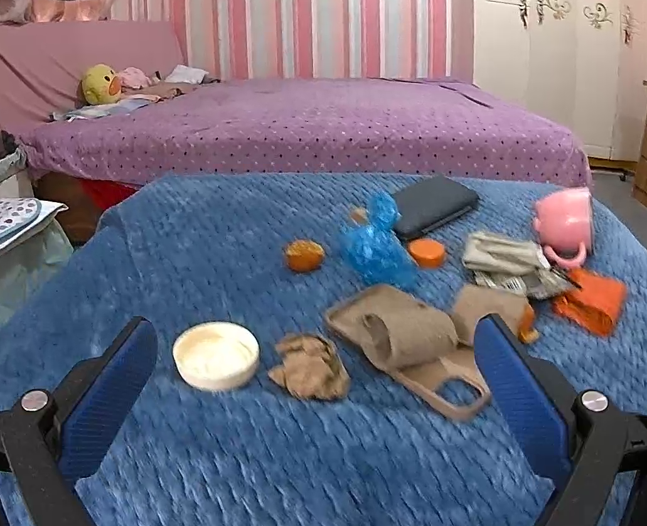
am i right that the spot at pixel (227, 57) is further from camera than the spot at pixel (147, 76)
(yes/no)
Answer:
Yes
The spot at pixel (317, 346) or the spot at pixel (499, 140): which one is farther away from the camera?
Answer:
spot at pixel (499, 140)
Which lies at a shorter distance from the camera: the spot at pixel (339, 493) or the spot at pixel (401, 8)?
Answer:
spot at pixel (339, 493)
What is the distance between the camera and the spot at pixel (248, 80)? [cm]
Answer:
267
